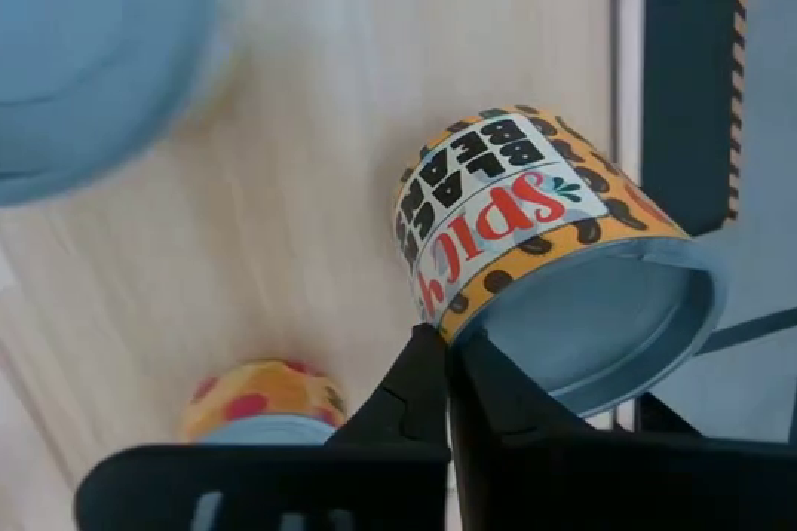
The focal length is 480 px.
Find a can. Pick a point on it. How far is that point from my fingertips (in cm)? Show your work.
Where the fingertips would meet: pixel (436, 350), depth: about 10.9 cm
Can: pixel (555, 266), depth: about 8.6 cm
Ahead = object depth - fingertip depth = 8.6 - 10.9 = -2.3 cm
Right of the fingertips: about 1.9 cm
Down from the fingertips: about -1.9 cm
Distance = sqrt(ahead^2 + right^2 + down^2) = sqrt((-2.3)^2 + 1.9^2 + (-1.9)^2) = 3.5 cm
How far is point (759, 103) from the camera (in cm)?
123.5
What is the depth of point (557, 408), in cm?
6.9
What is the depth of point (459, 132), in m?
0.120
